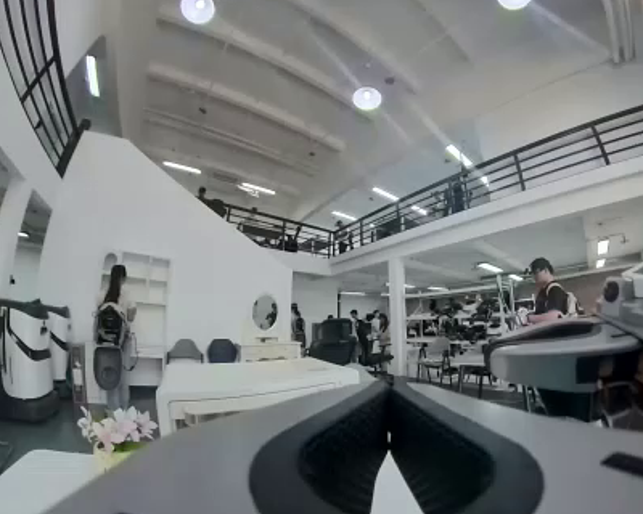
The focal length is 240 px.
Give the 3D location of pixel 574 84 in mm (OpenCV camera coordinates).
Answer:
(3924, -3032, 2124)

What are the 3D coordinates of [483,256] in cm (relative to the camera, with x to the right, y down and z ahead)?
(347.3, -4.1, 449.9)

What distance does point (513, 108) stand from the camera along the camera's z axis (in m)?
3.121

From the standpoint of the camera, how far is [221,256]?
13.077 ft

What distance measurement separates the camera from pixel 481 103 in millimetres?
3792

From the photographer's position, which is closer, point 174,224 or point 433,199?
point 174,224

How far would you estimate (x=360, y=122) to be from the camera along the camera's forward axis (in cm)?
550.0

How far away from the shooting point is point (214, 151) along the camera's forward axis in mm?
6881

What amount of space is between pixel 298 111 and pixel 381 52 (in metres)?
2.546

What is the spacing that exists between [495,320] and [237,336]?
13.355 feet

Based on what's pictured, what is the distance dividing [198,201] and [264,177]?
14.193ft

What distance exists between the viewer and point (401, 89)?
4385 millimetres

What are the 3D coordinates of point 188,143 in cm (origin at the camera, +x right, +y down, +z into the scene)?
(-383.3, -314.0, 644.7)

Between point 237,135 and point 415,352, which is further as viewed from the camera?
point 237,135

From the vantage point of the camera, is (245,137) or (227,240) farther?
(245,137)

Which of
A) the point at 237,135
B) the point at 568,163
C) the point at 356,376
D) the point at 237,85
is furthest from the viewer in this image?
the point at 237,135

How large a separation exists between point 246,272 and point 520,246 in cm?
529.5

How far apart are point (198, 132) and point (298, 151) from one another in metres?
2.739

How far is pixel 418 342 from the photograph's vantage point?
13.780 ft

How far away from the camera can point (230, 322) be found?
12.679 ft

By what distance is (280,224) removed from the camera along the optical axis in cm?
659.2

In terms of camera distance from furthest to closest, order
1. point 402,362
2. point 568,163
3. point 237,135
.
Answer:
1. point 237,135
2. point 402,362
3. point 568,163

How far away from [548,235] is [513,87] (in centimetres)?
293.1
